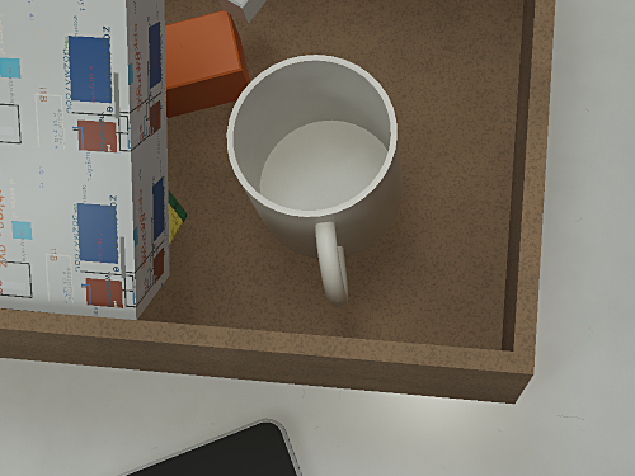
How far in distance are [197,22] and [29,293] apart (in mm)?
193

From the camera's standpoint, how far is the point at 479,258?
0.590 m

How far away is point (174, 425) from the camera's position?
0.588m

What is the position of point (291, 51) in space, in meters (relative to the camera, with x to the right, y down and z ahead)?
(-0.015, -0.110, 0.634)

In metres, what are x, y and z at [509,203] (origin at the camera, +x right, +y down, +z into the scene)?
(0.107, -0.019, 0.596)

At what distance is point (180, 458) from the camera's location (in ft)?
1.886

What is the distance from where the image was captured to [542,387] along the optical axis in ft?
1.876

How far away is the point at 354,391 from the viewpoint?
582 mm

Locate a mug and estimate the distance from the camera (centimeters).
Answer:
(319, 160), 61.1 centimeters

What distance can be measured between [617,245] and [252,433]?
8.80 inches

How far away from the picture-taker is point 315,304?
1.949 feet

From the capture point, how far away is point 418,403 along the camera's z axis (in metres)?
0.577

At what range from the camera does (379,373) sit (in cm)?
50.6
